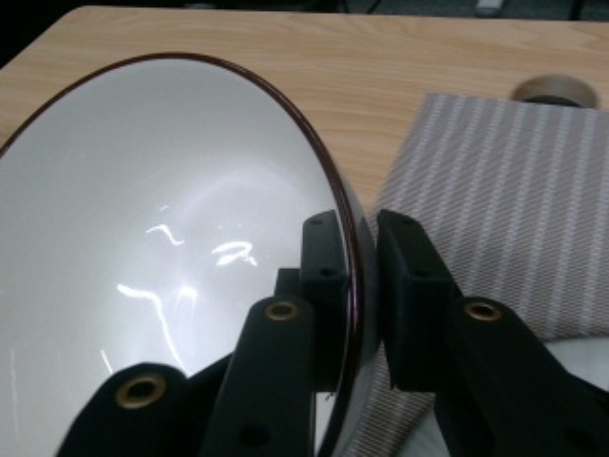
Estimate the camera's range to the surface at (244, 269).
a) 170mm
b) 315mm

a

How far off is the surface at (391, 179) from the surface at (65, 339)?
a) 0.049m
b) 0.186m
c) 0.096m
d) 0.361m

b

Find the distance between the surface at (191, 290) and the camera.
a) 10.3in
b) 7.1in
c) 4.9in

b

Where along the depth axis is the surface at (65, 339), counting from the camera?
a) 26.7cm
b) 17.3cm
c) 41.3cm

b

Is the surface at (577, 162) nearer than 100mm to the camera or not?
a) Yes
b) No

b

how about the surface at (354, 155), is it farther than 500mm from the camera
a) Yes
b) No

b

